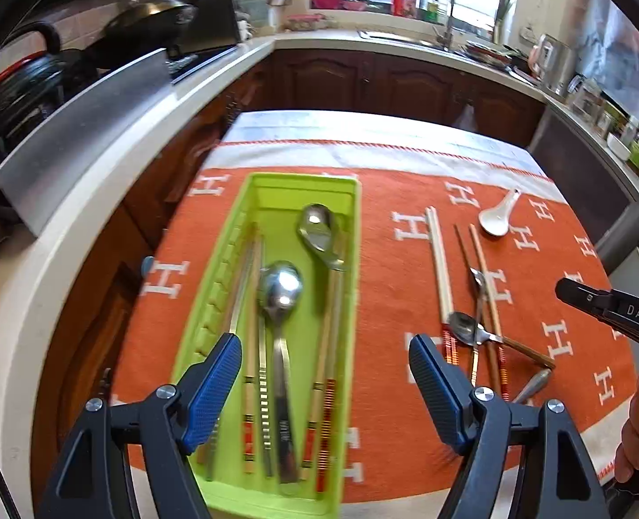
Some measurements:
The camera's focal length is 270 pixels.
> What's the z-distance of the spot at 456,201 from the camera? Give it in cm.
Estimated at 33.0 centimetres.
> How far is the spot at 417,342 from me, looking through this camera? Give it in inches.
3.9 inches.
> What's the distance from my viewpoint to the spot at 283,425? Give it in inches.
Depth: 6.7 inches.
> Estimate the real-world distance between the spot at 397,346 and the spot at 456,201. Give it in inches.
Looks like 8.9 inches.
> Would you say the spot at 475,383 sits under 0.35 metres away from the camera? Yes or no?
yes
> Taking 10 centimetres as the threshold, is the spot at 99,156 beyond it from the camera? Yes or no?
yes
